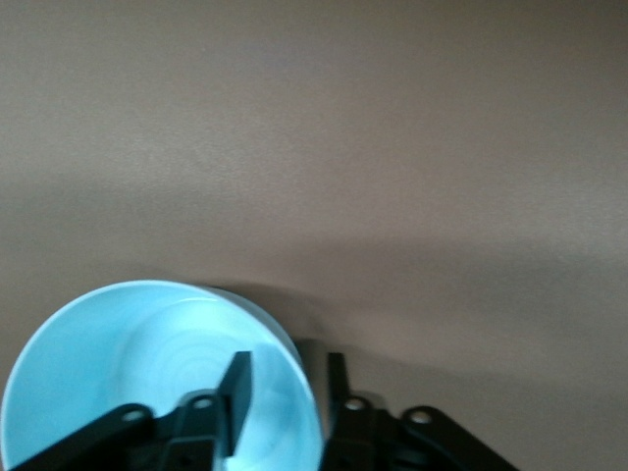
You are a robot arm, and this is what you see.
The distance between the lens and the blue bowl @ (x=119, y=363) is 17 centimetres.
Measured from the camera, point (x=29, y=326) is 18 centimetres away.
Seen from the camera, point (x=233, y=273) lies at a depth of 17 centimetres.
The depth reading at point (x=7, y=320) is 18 centimetres.
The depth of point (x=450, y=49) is 16 centimetres.
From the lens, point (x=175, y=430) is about 11 centimetres away.
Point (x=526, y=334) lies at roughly 17 centimetres from the camera.
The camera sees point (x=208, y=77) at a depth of 17 centimetres.
